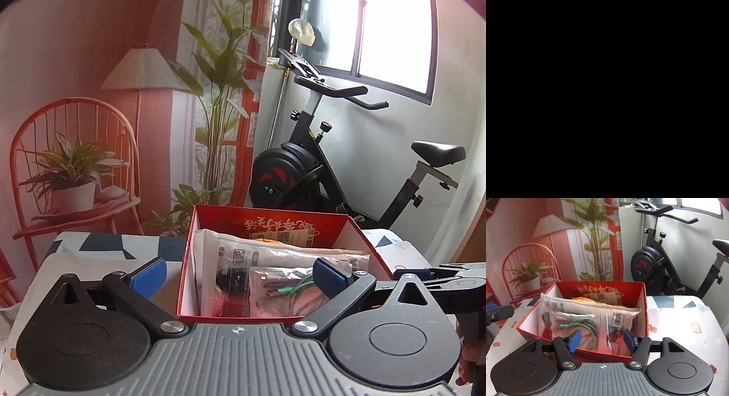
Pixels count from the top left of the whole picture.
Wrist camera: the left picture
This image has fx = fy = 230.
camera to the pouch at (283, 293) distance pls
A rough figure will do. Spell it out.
twenty-seven centimetres
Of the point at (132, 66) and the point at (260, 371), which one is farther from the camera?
the point at (132, 66)
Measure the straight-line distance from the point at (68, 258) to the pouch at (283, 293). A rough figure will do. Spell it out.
forty-four centimetres
